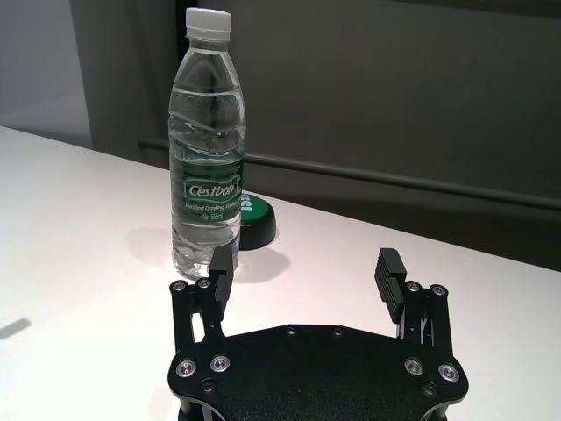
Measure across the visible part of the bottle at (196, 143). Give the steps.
Physical span ≈ 5.7 cm
Edge pixels: (170, 143), (244, 143)
Span in the image = 244 - 170 = 74 px
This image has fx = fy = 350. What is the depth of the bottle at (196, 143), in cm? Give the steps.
Depth = focal length · physical span / span in the image = 350 · 5.7 / 74 = 27.0 cm
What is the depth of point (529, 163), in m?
0.834
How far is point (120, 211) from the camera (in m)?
0.425
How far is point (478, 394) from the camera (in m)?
0.252
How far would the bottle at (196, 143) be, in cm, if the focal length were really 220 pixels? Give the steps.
Depth = focal length · physical span / span in the image = 220 · 5.7 / 74 = 16.9 cm
